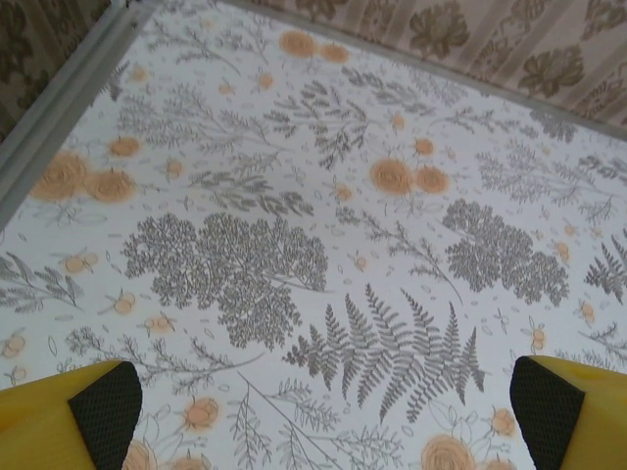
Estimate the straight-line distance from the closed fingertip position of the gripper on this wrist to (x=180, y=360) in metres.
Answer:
0.201

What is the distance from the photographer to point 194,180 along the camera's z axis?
32.1 centimetres

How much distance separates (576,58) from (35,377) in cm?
57.2

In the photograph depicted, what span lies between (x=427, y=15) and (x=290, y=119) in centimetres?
20.2

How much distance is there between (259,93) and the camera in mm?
372

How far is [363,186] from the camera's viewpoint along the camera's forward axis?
35.0 centimetres

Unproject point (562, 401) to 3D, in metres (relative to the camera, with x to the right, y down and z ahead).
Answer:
(0.049, 0.033, 0.075)

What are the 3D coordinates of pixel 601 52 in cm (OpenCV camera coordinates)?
(30.3, -19.5, 40.2)

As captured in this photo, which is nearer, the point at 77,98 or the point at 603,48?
the point at 77,98

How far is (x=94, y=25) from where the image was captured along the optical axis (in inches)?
16.46

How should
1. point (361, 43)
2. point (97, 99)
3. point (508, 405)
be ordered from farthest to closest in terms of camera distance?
point (361, 43)
point (97, 99)
point (508, 405)

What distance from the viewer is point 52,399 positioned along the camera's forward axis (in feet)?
0.235

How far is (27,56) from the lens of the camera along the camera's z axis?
350 mm

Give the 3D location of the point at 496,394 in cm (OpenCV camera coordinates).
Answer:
(14.0, 12.3, 29.4)

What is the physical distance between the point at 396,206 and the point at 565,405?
0.282 m

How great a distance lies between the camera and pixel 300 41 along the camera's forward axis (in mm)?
412

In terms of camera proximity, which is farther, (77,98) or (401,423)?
(77,98)

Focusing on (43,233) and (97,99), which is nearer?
(43,233)

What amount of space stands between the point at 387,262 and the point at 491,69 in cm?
29.2

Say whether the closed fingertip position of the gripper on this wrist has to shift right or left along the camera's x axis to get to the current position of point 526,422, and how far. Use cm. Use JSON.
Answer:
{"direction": "right", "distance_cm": 4.7}

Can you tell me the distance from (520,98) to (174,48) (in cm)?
38.9

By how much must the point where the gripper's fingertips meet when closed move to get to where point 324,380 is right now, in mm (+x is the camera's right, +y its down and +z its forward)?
(4, 70, 181)

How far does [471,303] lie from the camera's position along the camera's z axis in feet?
1.057

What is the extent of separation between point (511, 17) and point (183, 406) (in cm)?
47.2

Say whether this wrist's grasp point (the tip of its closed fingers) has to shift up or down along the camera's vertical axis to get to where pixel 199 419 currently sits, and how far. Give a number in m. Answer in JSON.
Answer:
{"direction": "down", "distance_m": 0.087}

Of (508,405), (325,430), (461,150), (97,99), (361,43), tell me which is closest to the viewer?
(325,430)

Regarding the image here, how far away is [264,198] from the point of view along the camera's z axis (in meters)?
0.326
